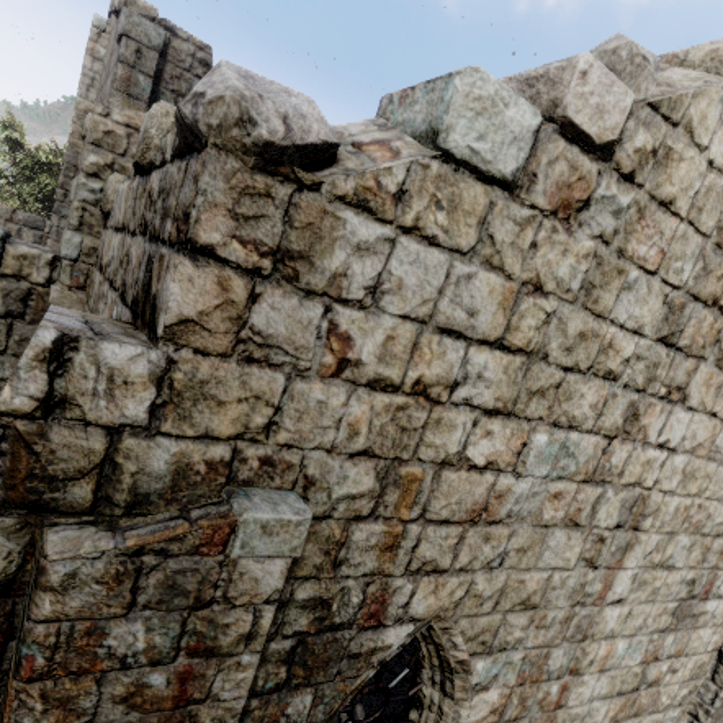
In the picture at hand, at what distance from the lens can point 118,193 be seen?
550cm

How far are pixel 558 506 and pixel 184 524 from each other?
356cm

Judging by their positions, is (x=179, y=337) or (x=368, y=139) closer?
(x=179, y=337)

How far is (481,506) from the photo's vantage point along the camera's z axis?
4.25 meters

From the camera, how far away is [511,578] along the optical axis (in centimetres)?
478

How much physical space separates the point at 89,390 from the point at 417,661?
4418 mm

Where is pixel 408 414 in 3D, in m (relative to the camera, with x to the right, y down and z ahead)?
(0.31, 0.37, 3.55)

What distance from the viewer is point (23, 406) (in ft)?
7.66

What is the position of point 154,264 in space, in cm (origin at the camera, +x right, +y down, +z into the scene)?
(-119, -55, 302)

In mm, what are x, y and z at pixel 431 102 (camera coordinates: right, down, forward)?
(404, -1516, 3246)

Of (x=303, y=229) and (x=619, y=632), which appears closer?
(x=303, y=229)

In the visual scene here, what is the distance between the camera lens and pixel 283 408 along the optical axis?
3041 millimetres

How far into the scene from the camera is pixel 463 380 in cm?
373

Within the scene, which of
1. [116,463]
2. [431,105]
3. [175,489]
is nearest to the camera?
[116,463]

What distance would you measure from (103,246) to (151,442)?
158 inches

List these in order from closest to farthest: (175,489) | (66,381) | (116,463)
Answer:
1. (66,381)
2. (116,463)
3. (175,489)

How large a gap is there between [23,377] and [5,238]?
16.4 feet

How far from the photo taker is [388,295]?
10.5 feet

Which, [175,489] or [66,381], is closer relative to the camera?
[66,381]

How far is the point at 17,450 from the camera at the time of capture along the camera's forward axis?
2362mm

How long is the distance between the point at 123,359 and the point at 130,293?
1.26 metres

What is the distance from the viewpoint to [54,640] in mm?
2339

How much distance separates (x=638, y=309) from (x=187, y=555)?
4.03 m
